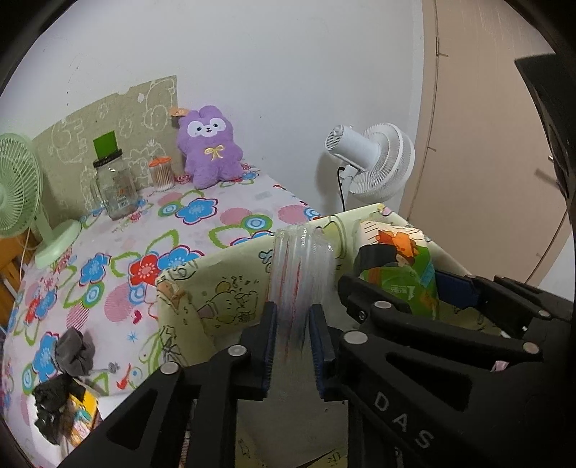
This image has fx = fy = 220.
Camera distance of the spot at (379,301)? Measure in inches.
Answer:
Approx. 3.4 in.
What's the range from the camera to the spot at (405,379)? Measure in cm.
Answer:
Approx. 4.2 cm.
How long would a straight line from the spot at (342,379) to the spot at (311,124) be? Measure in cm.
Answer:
Approx. 75.8 cm.
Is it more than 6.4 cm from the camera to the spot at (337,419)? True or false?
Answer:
True.
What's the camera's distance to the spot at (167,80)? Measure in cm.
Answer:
Approx. 36.1 cm.
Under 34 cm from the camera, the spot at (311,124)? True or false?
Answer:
False.
